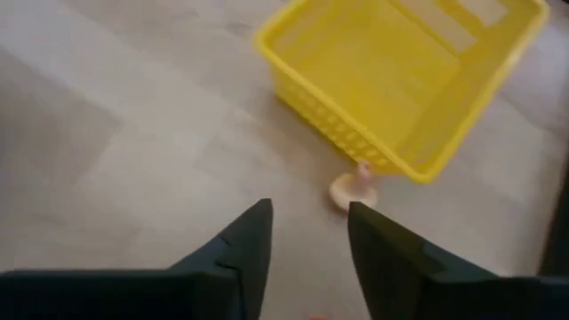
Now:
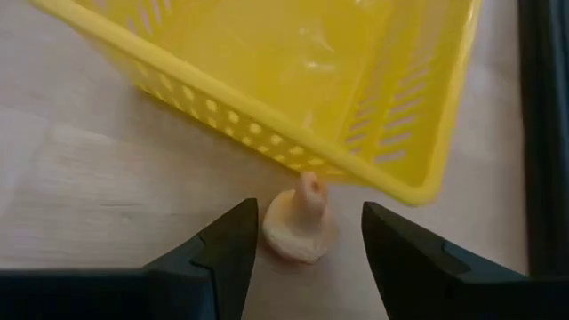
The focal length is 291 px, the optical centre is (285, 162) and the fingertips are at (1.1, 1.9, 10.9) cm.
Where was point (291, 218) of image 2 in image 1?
[349, 187]
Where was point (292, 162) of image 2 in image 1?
[356, 154]
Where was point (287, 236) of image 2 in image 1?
[346, 196]
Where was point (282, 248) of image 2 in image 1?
[340, 203]
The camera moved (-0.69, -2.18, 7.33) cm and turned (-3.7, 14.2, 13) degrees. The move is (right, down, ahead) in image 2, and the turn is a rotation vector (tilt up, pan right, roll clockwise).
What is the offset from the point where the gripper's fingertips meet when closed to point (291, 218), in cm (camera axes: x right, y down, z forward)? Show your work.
Match in image 1: (349, 187)
Lens distortion: small
Without the rotation = (349, 187) rotated by (3.7, -14.2, -13) degrees = (278, 161)
Shift in y = 161 - 218 = -57 px
Pixels from centre = 161 - 162 = -1 px
Depth = (focal length * move down - pixels from centre * move ahead) / shift = (291 * (-2.18) - (-1) * 7.33) / (-57) = (-634.38 - (-7.33)) / (-57) = -627.05 / (-57) = 11.0 cm
Right of the camera = (x - centre x) * depth / focal length = (291 - 285) * 11.0 / 291 = 0.2 cm
Down from the camera = (y - centre y) * depth / focal length = (218 - 162) * 11.0 / 291 = 2.1 cm
Offset = (right, down, depth) - fingertips = (0.2, 2.1, 11.0) - (1.1, 1.9, 10.9) = (-0.9, 0.2, 0.1) cm
Between the fingers? yes
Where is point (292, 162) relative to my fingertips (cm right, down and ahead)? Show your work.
Match in image 1: (356, 154)
Lens distortion: small
Without the rotation = (356, 154) rotated by (3.7, -14.2, -13) degrees = (278, 128)
Shift in y = 128 - 162 = -34 px
Pixels from centre = 128 - 162 = -34 px
Depth = (focal length * move down - pixels from centre * move ahead) / shift = (291 * (-2.18) - (-34) * 7.33) / (-34) = (-634.38 - (-249.22)) / (-34) = -385.16 / (-34) = 11.3 cm
Right of the camera = (x - centre x) * depth / focal length = (292 - 285) * 11.3 / 291 = 0.3 cm
Down from the camera = (y - centre y) * depth / focal length = (162 - 162) * 11.3 / 291 = 0.0 cm
Offset = (right, down, depth) - fingertips = (0.3, 0.0, 11.3) - (1.1, 1.9, 10.9) = (-0.8, -1.9, 0.4) cm
Between the fingers? maybe
